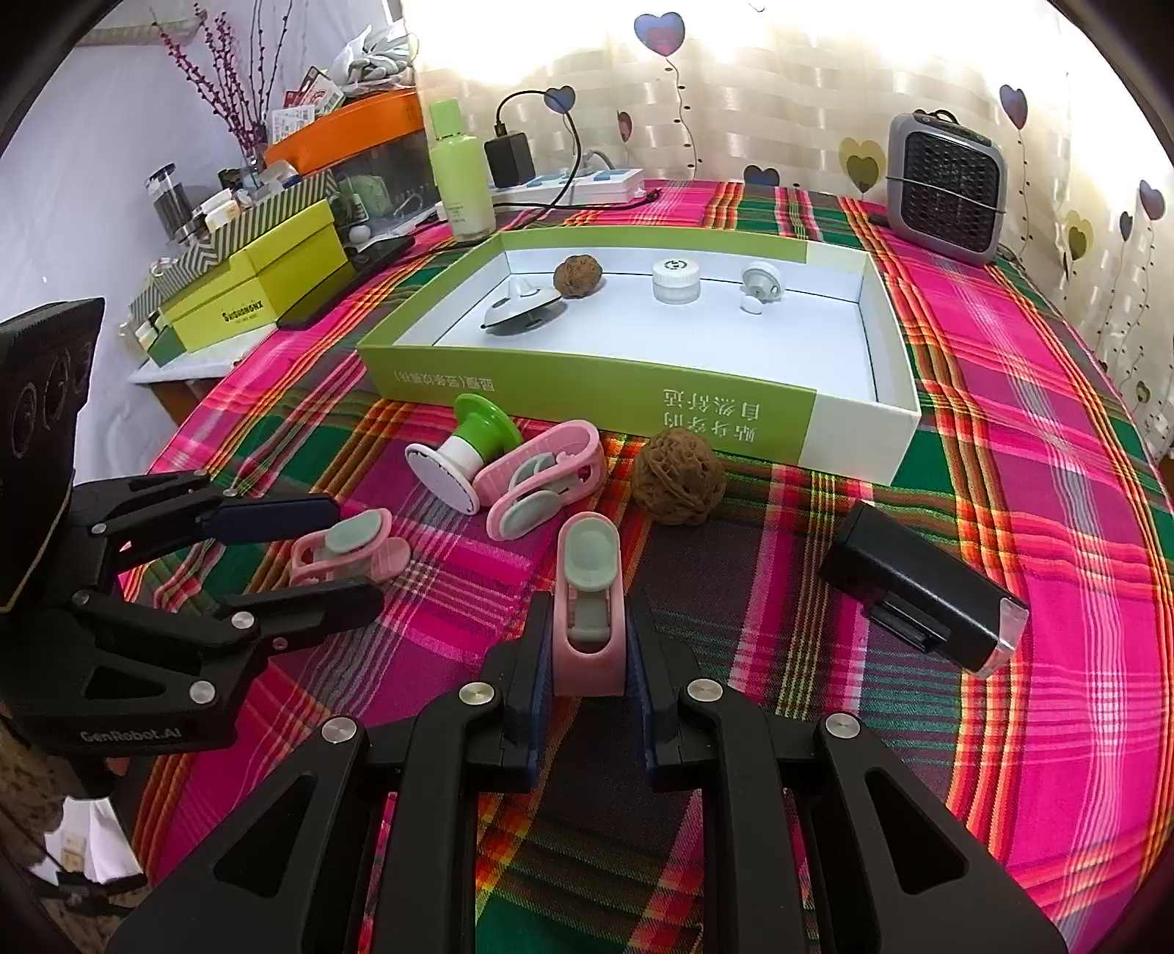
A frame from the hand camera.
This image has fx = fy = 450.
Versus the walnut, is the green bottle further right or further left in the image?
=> left
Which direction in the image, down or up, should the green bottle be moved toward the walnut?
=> down
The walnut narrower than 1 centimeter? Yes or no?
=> No.
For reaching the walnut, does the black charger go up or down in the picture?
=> down
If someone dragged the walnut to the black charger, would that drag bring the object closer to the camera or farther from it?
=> farther
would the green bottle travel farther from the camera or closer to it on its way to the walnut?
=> closer
